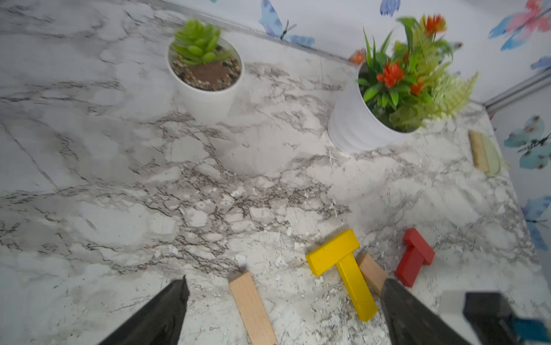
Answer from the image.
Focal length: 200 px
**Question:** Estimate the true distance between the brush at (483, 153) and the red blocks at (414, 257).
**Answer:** 42.3 centimetres

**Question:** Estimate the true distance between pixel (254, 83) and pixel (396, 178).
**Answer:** 34.4 centimetres

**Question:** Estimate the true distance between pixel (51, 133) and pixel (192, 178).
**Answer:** 17.4 centimetres

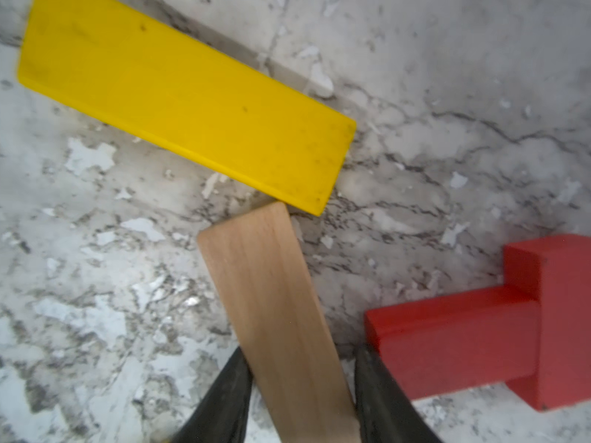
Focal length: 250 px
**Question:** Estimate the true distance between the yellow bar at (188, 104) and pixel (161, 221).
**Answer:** 4.0 centimetres

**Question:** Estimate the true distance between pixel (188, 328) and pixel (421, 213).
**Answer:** 9.9 centimetres

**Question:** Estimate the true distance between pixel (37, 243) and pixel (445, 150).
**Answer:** 15.0 centimetres

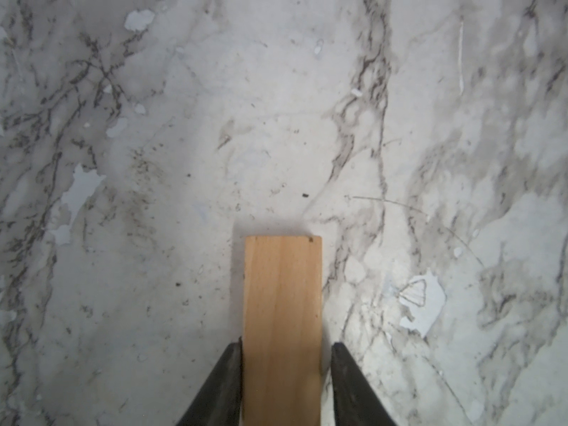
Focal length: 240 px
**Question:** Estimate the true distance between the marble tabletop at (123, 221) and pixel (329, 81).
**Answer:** 10.8 centimetres

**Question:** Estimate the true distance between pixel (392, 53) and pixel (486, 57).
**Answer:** 4.4 centimetres

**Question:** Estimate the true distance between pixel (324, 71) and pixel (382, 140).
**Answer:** 3.9 centimetres

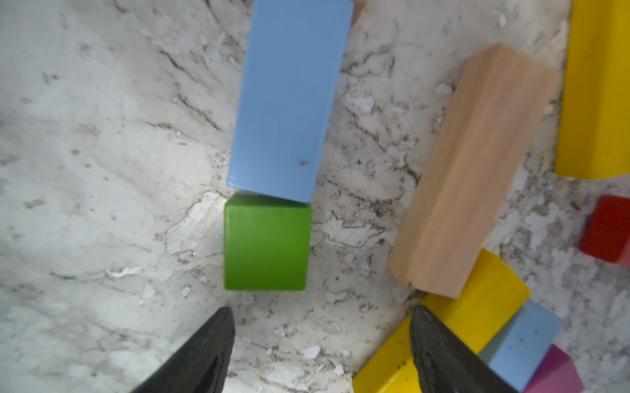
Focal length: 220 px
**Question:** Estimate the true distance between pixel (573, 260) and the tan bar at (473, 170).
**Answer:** 9.7 centimetres

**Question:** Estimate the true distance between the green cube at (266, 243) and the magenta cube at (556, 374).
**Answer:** 16.1 centimetres

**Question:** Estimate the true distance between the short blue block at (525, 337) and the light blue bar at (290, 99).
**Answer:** 14.6 centimetres

